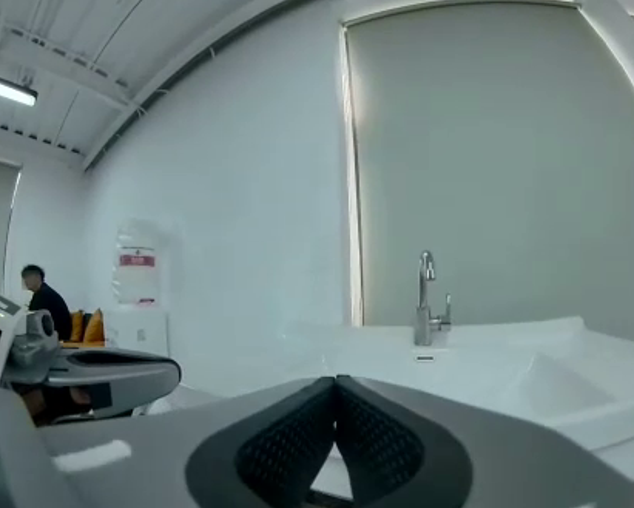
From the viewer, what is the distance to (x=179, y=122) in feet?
4.81

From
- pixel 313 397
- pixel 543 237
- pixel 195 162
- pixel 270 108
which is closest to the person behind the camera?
pixel 313 397

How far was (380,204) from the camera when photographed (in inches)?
36.11

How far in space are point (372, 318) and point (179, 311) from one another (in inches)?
39.94

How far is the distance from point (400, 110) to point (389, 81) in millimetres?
203

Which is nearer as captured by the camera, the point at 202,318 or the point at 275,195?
the point at 275,195

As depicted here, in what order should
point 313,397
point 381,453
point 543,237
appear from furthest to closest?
1. point 543,237
2. point 313,397
3. point 381,453

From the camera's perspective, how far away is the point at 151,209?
144.4 cm

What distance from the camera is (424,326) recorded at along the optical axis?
590mm

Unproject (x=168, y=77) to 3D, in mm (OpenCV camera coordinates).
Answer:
(-1303, -1525, 1580)

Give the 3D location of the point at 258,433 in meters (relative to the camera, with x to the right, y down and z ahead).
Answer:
(-0.019, 0.054, 0.060)

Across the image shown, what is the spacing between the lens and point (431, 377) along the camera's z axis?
544mm

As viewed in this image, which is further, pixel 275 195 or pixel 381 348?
pixel 275 195

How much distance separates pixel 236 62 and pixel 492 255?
6.031ft

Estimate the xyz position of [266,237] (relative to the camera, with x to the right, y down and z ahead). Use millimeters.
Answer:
(-210, -70, 950)

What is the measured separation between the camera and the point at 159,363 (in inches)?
6.56

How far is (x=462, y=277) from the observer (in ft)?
2.44

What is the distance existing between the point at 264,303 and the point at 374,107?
1.02 m

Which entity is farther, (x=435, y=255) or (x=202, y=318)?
(x=202, y=318)

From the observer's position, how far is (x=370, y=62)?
102.0cm

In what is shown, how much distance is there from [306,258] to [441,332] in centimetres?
52.1

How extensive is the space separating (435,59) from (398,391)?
1394 mm

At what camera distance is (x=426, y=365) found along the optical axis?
562mm
